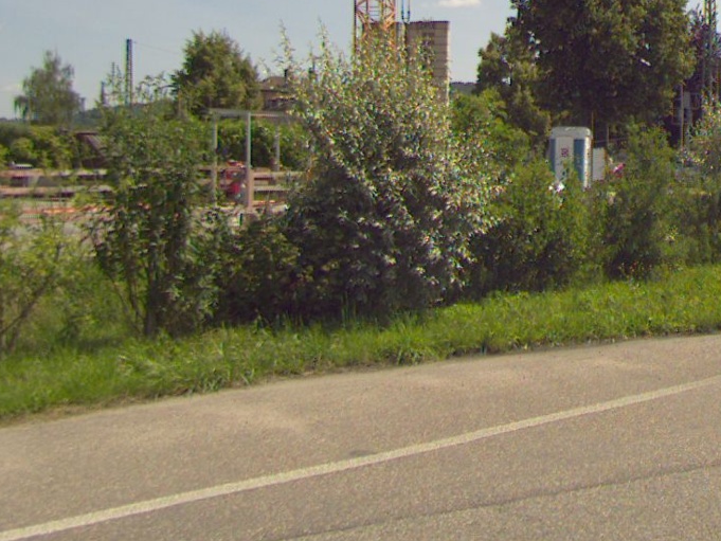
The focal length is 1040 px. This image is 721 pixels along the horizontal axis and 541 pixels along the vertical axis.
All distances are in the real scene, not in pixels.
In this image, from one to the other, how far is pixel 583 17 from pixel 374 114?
81.7 ft

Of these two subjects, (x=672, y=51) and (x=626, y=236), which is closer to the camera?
(x=626, y=236)

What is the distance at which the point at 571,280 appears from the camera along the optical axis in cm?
1250

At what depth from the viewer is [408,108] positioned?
34.2ft

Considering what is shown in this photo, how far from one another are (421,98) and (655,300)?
306 centimetres

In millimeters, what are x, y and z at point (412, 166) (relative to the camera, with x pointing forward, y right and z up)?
(10128, 499, 953)

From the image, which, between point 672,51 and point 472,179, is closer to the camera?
point 472,179

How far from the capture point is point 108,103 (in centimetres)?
971

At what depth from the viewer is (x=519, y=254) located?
12.3 metres

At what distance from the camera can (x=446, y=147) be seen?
10376mm

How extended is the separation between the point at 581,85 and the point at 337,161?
2652 centimetres

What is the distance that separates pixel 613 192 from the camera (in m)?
13.1

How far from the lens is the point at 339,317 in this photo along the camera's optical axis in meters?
10.5

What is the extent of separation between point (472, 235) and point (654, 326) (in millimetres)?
2783

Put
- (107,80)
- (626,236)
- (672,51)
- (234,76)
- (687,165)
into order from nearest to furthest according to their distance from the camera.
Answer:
(107,80) < (626,236) < (687,165) < (672,51) < (234,76)

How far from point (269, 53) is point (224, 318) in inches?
94.4

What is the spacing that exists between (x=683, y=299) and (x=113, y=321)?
19.5 ft

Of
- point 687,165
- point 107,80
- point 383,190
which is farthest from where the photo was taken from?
point 687,165

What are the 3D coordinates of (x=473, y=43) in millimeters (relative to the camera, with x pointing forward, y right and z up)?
(62560, 6747, 13107)

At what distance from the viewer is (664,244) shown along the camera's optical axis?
41.7 ft

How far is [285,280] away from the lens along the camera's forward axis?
34.9ft

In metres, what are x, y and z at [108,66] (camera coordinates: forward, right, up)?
(9.70, -2.17, 1.74)

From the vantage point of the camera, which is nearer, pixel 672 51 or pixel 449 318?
pixel 449 318
